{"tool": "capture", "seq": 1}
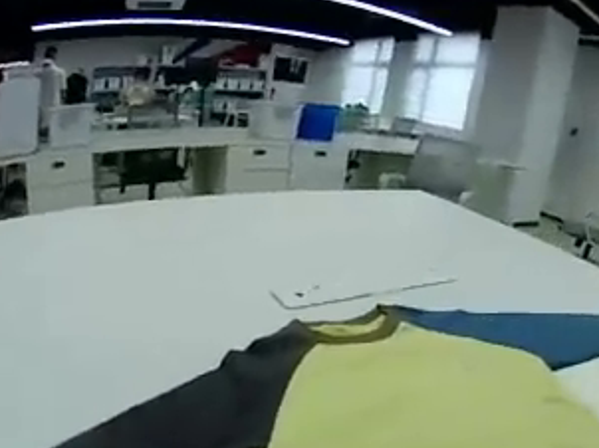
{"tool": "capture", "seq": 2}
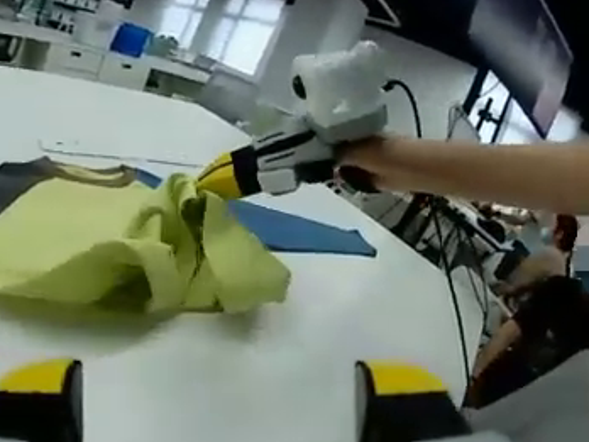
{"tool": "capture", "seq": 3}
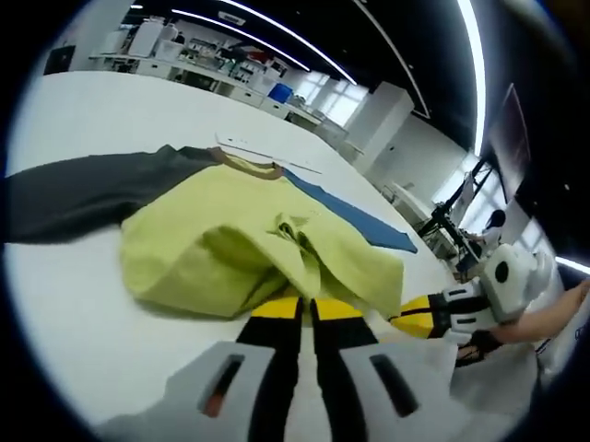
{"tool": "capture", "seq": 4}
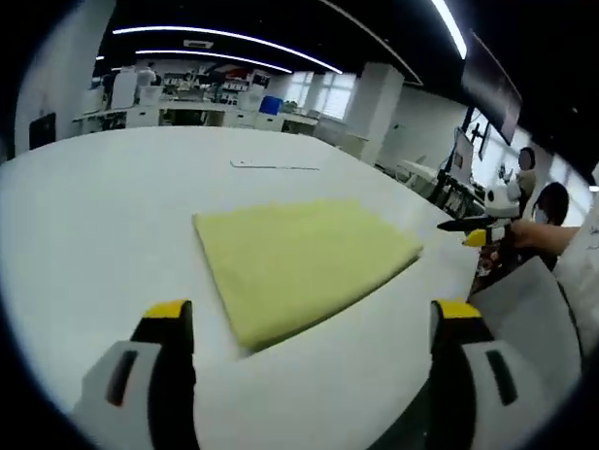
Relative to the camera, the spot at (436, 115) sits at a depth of 3.54 m.
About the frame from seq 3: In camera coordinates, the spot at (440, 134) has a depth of 3.72 m.
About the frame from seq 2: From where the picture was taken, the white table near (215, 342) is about 0.27 m away.
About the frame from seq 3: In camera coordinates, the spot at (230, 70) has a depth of 3.96 m.
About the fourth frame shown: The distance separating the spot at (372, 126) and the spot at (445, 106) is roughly 2.07 m.
